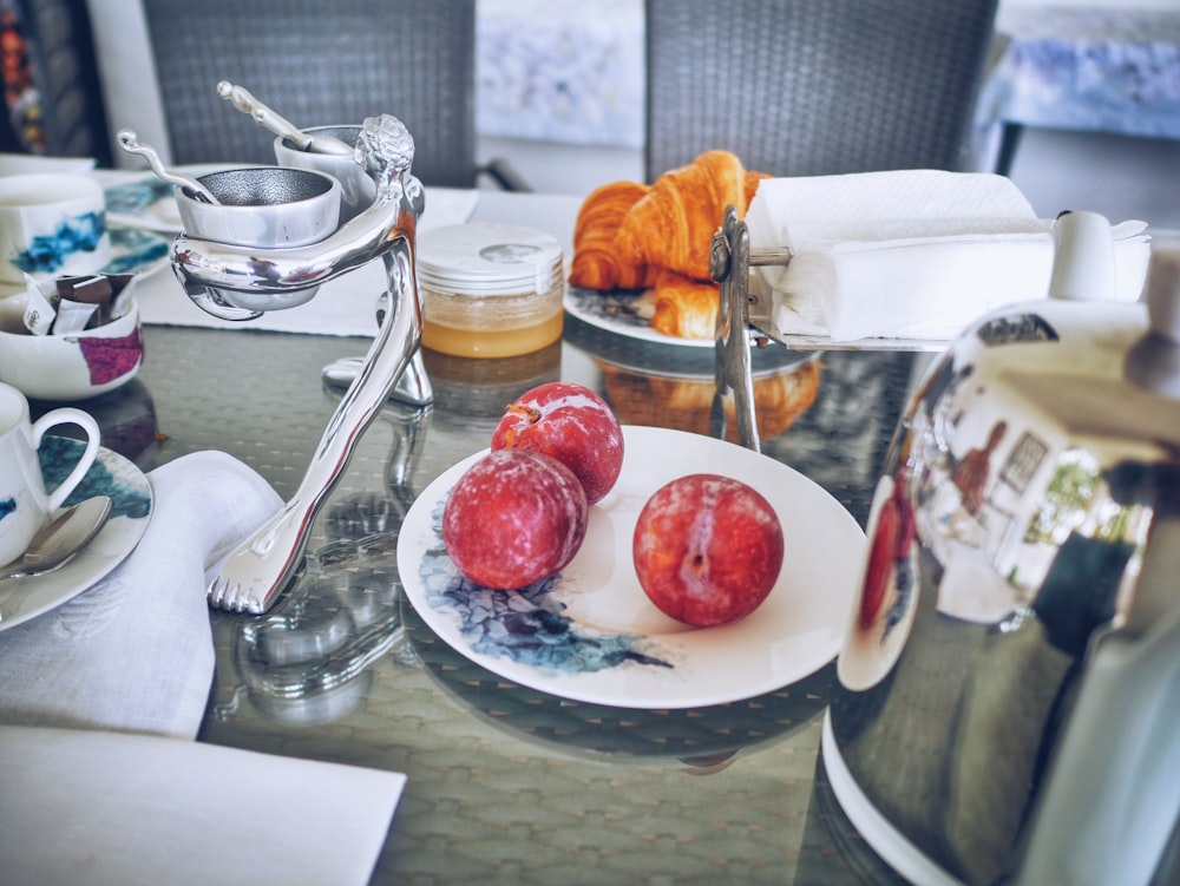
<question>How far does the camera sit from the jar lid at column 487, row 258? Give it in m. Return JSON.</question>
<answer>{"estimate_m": 0.733}</answer>
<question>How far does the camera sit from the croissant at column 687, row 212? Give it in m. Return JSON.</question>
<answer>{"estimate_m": 0.768}</answer>
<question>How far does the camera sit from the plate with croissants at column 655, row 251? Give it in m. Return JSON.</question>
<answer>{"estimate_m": 0.782}</answer>
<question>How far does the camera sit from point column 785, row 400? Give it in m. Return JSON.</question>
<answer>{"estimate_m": 0.721}</answer>
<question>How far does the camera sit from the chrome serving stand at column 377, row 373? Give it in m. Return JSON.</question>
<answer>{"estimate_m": 0.581}</answer>
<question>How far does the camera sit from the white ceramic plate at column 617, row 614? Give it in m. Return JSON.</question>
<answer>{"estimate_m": 0.540}</answer>
